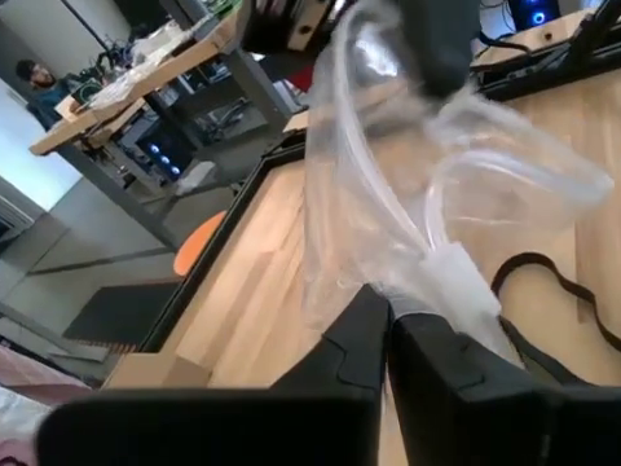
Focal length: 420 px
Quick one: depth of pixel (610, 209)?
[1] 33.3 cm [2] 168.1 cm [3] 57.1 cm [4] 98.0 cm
1
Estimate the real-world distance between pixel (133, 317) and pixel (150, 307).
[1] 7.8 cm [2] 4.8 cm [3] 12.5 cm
3
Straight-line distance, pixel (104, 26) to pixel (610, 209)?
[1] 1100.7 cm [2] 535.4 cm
2
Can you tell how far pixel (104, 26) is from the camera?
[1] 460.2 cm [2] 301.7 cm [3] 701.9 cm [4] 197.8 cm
1
